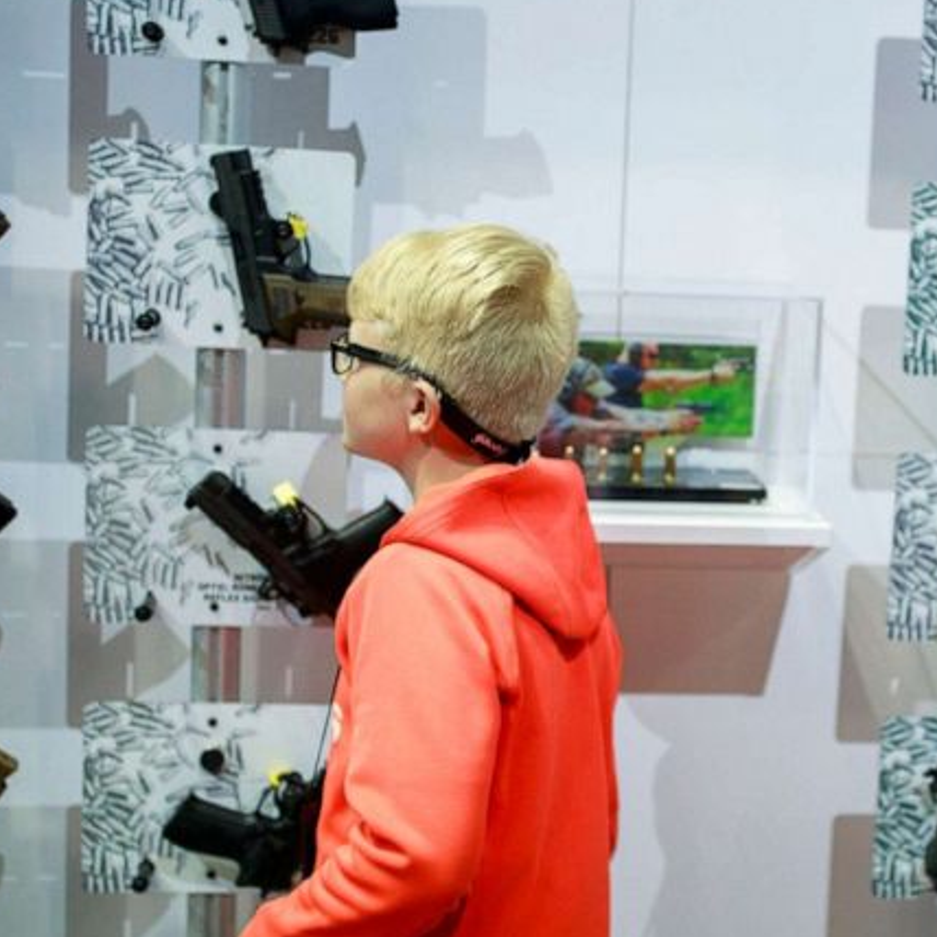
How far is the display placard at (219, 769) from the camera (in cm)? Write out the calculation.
Endpoints: (80, 765), (321, 765)
True span ≈ 37.5 cm
Span in the image = 321 - 80 = 241 px
Focal length ≈ 1590 px
Distance from the camera = focal length * true span / span in the image = 1590 * 37.5 / 241 = 247.4 cm
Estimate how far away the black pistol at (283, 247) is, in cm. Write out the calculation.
Endpoints: (247, 149), (301, 346)
True span ≈ 30.3 cm
Span in the image = sqrt((301 - 247)^2 + (346 - 149)^2) = 204 px
Distance from the camera = focal length * true span / span in the image = 1590 * 30.3 / 204 = 236.2 cm
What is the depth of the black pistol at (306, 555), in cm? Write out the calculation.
Endpoints: (185, 494), (389, 530)
True span ≈ 31.3 cm
Span in the image = sqrt((389 - 185)^2 + (530 - 494)^2) = 207 px
Distance from the camera = focal length * true span / span in the image = 1590 * 31.3 / 207 = 240.4 cm
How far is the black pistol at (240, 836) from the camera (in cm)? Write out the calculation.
Endpoints: (162, 831), (316, 831)
True span ≈ 23.7 cm
Span in the image = 316 - 162 = 154 px
Distance from the camera = focal length * true span / span in the image = 1590 * 23.7 / 154 = 244.7 cm
